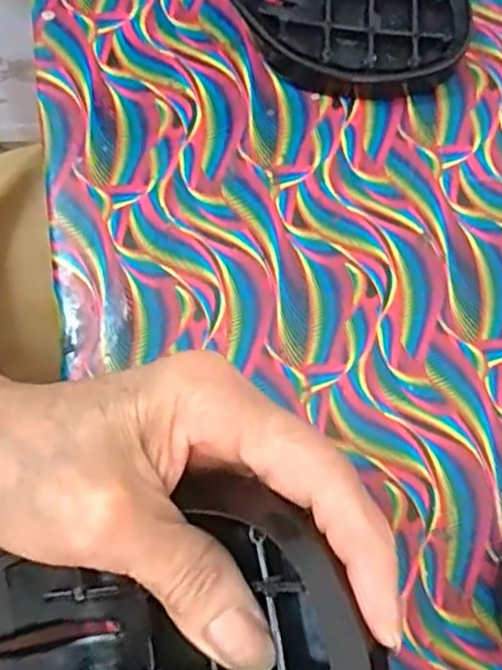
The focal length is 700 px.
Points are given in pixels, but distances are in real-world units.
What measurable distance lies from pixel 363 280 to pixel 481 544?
126 mm

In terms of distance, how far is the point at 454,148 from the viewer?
0.341 meters

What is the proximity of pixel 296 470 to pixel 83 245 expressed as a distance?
18.8 centimetres

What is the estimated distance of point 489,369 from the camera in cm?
31.5

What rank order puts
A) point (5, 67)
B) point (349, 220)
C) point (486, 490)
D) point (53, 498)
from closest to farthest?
point (53, 498) < point (486, 490) < point (349, 220) < point (5, 67)

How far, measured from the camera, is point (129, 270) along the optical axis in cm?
32.6

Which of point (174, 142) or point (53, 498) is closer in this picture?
point (53, 498)

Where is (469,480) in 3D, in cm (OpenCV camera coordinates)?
(9.6, 6.3, 30.4)

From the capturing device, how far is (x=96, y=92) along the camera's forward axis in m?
0.351

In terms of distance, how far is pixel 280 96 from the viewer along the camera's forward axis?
350 millimetres

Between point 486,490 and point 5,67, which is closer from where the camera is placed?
point 486,490

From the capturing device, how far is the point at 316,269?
327 millimetres

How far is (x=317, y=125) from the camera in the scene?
0.346 meters

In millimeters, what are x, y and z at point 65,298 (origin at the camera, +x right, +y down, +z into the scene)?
(-86, -18, 328)

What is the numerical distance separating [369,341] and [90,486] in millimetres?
170

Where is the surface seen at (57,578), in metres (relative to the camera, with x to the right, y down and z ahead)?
(-0.062, 0.078, 0.230)

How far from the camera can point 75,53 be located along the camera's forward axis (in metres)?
0.357

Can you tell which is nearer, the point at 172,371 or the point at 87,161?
the point at 172,371

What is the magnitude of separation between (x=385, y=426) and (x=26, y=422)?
6.60 inches

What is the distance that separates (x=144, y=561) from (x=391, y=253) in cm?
19.8

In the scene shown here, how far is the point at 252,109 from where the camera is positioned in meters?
0.349

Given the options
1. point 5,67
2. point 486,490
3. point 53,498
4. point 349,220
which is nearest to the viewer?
point 53,498
